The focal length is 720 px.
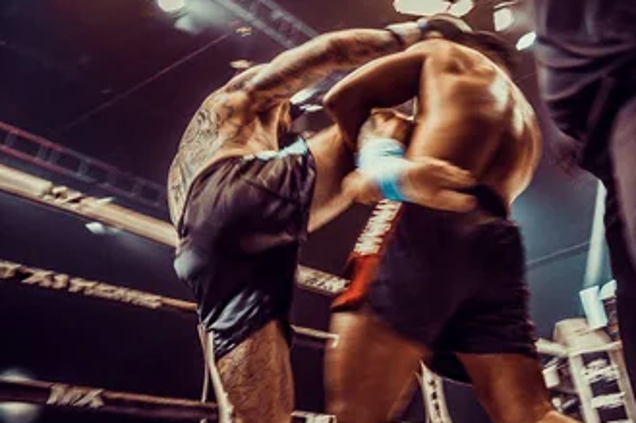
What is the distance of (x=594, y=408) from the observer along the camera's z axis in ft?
12.2

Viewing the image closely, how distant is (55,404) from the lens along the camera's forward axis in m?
1.61

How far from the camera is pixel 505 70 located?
2.06 meters

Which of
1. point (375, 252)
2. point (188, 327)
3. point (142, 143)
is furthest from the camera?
point (142, 143)

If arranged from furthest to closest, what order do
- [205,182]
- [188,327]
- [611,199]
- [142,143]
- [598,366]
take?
[142,143]
[188,327]
[598,366]
[205,182]
[611,199]

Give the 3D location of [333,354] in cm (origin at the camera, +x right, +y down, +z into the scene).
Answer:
(4, 31, 158)

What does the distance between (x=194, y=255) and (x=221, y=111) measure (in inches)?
18.4

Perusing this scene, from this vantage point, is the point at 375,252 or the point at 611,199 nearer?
the point at 611,199

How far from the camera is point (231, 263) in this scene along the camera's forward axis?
175 cm

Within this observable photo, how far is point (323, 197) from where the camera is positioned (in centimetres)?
207

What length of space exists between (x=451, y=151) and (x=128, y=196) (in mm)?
5158

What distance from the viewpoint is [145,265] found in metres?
5.54

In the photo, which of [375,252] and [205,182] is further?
[205,182]

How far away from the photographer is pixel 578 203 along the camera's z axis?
8.33m

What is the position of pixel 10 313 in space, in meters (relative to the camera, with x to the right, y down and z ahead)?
(-1.84, 0.61, 4.45)

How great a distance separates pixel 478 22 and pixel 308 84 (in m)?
4.68

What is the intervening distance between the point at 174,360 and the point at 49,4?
2772 mm

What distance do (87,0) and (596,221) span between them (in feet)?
19.5

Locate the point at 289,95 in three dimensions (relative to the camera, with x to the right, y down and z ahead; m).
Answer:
(-0.08, -0.33, 2.07)

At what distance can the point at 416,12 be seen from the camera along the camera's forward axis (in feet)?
18.8

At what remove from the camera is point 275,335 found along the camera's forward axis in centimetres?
173

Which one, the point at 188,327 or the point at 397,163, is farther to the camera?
the point at 188,327

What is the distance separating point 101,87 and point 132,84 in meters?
0.26
